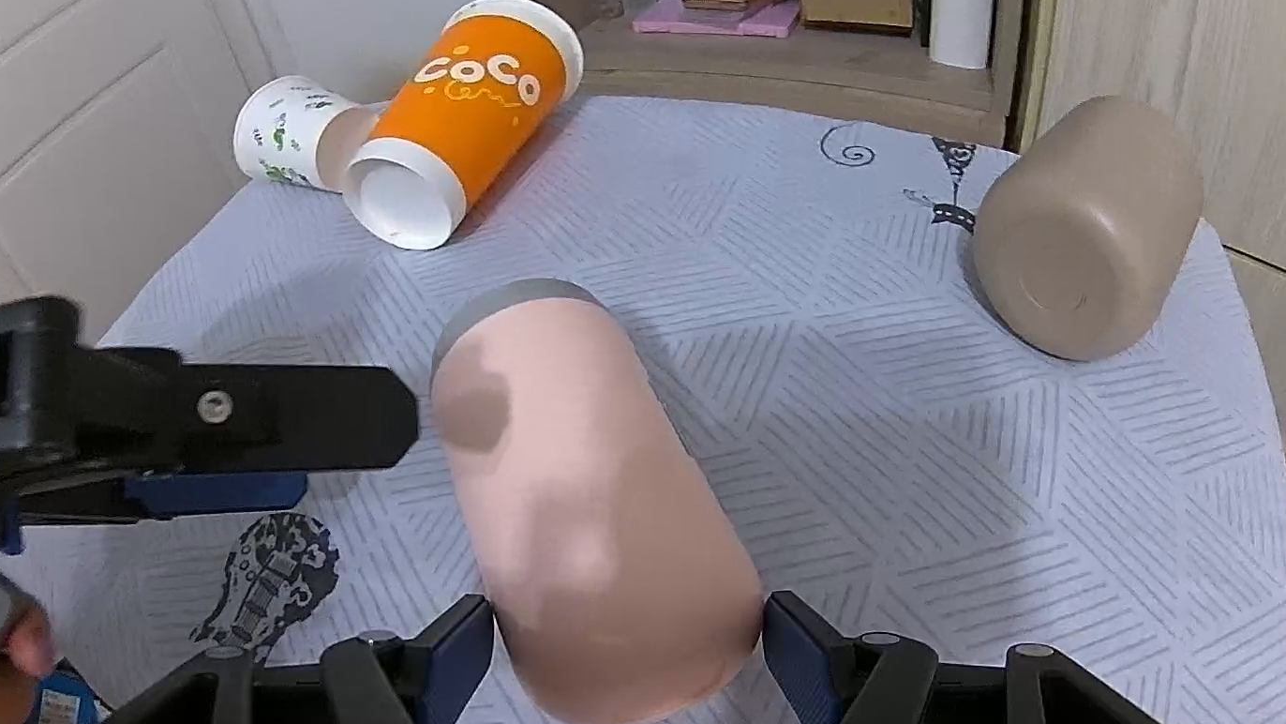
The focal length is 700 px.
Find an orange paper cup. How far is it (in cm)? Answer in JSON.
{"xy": [505, 61], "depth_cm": 30.1}
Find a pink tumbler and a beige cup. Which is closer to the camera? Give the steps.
Pink tumbler: at (620, 578), depth ≈ 12.4 cm
Beige cup: at (297, 133), depth ≈ 33.0 cm
Depths: 12.4 < 33.0
Answer: pink tumbler
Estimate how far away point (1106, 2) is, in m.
0.336
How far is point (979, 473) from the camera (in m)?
0.199
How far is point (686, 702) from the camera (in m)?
0.125
